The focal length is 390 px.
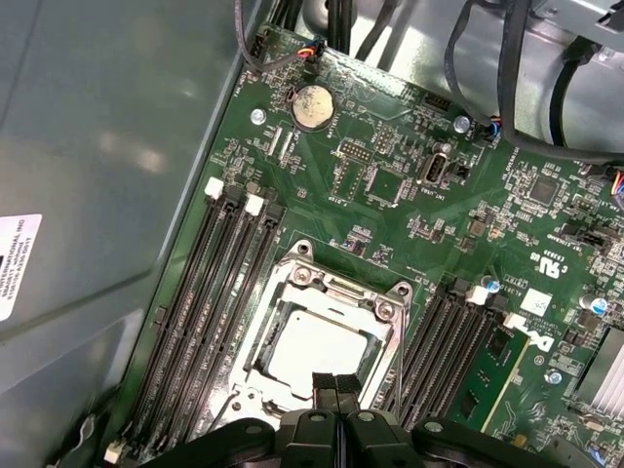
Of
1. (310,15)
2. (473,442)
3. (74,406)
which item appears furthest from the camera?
(310,15)

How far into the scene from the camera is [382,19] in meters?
0.199

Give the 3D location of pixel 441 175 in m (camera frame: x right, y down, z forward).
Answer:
(0.060, -0.030, 0.179)

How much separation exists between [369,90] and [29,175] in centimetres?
15.0

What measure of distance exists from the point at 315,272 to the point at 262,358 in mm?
54

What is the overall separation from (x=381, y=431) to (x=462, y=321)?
0.378 feet

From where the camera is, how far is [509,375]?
169 millimetres

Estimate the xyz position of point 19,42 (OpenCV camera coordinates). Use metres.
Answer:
(-0.055, -0.037, 0.071)

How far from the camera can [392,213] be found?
0.195 m

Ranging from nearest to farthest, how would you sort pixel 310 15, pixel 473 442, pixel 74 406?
pixel 473 442 → pixel 74 406 → pixel 310 15

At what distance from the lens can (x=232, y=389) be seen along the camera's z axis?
0.205 metres

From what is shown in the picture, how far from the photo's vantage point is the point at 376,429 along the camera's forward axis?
0.330 ft

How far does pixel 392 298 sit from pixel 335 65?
0.392 ft

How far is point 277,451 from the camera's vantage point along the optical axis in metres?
0.095

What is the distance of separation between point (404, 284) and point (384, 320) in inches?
0.83

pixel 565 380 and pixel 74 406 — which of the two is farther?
pixel 565 380

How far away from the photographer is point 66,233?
0.364 feet

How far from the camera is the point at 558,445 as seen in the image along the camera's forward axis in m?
0.179

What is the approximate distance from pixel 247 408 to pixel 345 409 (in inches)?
4.20

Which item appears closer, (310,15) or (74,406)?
(74,406)

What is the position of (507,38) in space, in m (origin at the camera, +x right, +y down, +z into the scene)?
(0.065, -0.067, 0.126)

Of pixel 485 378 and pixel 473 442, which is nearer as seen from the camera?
pixel 473 442

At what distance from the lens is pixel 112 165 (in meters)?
0.119
